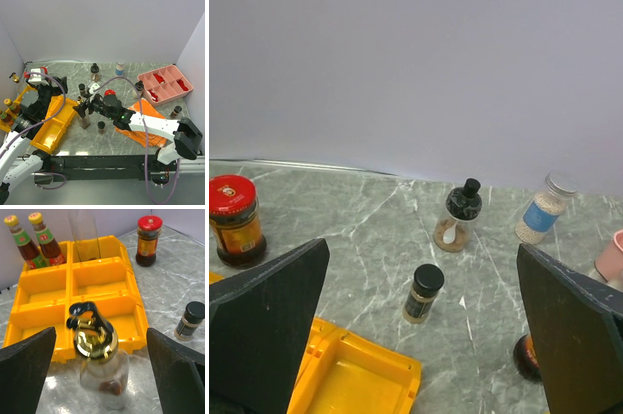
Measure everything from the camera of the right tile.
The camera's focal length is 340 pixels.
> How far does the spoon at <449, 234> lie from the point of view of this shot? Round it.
around 58 centimeters
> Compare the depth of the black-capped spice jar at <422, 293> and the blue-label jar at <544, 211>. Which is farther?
the blue-label jar
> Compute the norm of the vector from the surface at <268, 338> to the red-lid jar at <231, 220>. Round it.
around 38 centimeters
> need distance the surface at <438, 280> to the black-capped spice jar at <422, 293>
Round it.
around 3 centimeters
